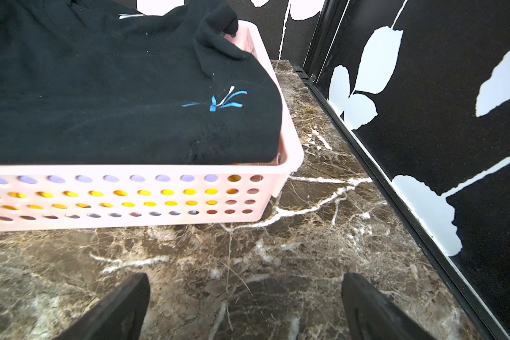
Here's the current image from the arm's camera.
What's the lateral misalignment of the pink basket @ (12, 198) relative to the jaws?
left: 5.6 inches
How much further along its pointing direction must the tool tip go to reach the level of the pink basket?
1.5 inches
